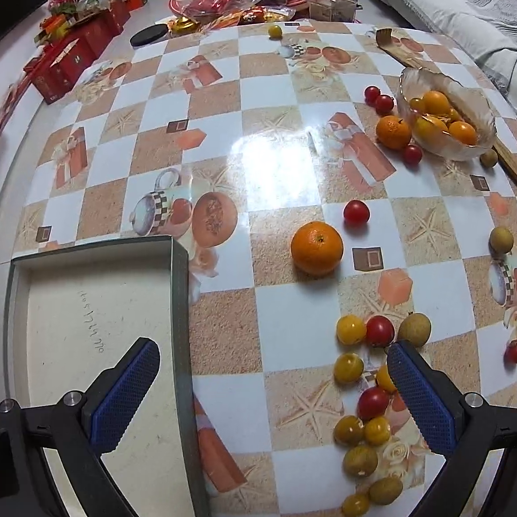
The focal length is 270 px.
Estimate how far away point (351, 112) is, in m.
0.27
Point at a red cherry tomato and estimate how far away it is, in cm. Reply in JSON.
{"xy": [379, 327], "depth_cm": 18.3}
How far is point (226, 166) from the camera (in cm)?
25.0
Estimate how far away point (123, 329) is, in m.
0.20
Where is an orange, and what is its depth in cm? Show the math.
Position in the image: (317, 245)
Endpoints: (293, 235), (340, 261)
Apparent size = sqrt((340 - 293)^2 + (261 - 235)^2) = 54 px
Physical size: about 3.8 cm
Depth = focal length * physical size / apparent size = 270 * 3.8 / 54 = 19.0 cm
